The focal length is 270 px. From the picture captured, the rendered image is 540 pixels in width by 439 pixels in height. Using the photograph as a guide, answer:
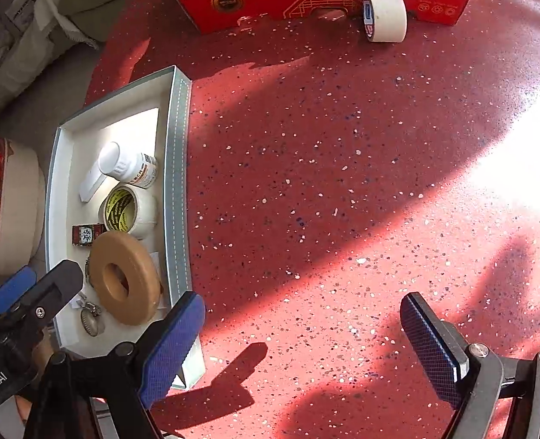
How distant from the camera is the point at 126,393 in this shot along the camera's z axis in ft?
0.186

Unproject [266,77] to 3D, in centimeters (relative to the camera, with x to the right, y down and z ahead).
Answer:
(-0.6, -13.2, 22.2)

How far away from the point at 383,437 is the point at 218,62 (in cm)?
40.7

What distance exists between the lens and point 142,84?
22.4cm

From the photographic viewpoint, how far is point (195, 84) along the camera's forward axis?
0.795 feet

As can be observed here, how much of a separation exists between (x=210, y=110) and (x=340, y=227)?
160 mm

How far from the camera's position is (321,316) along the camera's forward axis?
0.195m

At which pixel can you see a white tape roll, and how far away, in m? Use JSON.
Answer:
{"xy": [385, 17], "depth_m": 0.157}

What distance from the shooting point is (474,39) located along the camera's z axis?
0.172 m

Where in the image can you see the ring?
[125,277]

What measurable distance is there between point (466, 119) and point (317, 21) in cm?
17.8

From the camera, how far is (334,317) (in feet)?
0.633

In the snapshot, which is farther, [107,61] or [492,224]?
[107,61]

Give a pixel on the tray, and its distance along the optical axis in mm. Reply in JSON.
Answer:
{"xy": [177, 194], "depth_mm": 214}

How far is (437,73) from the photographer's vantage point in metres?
0.183

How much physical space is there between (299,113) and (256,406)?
26.6 centimetres

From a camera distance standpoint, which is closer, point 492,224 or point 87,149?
point 492,224

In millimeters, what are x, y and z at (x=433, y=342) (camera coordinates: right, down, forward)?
(55, 43, 72)

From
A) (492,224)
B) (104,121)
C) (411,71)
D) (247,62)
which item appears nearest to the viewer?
(492,224)

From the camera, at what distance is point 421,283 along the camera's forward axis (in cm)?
17.8
